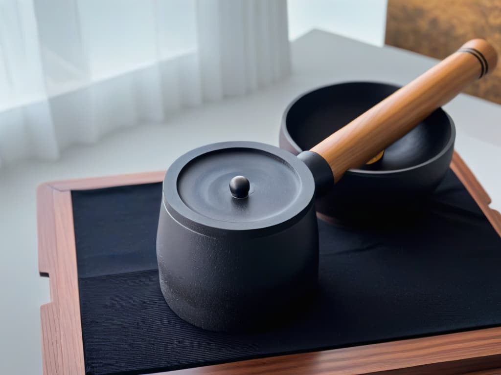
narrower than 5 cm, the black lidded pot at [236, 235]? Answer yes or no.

no

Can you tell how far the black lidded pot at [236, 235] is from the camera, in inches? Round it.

22 in

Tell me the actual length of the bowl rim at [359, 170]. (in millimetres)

107 mm

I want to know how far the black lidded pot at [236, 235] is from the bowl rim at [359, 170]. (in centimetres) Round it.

11 cm

